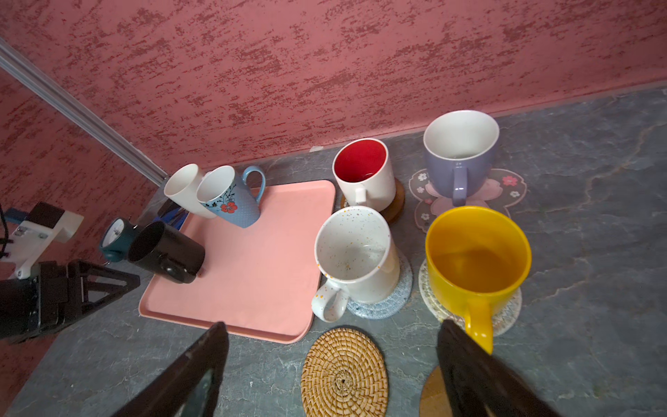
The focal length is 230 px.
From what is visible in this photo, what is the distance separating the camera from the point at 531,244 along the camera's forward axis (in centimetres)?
28.6

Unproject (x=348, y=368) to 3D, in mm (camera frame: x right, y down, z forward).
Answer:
(23, 186, 280)

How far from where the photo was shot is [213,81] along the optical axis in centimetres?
48.5

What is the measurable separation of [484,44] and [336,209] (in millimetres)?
335

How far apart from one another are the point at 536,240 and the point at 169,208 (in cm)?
67.9

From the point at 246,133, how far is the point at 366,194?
1.310ft

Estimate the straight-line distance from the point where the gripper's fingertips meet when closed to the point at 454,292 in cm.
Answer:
15.8

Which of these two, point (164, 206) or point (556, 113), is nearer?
point (556, 113)

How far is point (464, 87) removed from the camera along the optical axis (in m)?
0.412

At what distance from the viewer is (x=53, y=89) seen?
56.1cm

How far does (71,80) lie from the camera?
550 mm

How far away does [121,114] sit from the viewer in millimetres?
611

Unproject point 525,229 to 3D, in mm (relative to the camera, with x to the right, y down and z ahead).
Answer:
(250, 33, 298)

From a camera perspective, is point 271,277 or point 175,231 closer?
point 271,277

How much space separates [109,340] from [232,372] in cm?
31.2

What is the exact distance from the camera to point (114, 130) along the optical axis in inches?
26.18

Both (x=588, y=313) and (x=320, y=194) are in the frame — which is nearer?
(x=588, y=313)

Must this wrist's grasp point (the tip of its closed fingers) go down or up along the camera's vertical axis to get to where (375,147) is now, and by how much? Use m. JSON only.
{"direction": "up", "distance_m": 0.128}

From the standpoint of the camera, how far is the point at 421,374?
256mm

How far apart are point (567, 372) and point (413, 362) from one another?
0.450ft

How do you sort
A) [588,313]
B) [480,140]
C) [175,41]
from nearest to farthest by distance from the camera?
1. [588,313]
2. [480,140]
3. [175,41]

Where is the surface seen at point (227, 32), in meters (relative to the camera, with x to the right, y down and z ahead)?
(-0.176, -0.274, 0.404)

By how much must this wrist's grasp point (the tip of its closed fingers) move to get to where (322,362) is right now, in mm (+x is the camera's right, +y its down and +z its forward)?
(-7, 137, 199)

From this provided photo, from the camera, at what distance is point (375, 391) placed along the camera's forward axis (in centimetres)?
25.9

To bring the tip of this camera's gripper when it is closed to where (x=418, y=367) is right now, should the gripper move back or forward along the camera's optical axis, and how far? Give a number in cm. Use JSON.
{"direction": "forward", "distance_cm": 16.6}

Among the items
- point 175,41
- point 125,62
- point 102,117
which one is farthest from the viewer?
point 102,117

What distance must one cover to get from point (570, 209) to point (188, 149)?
817 millimetres
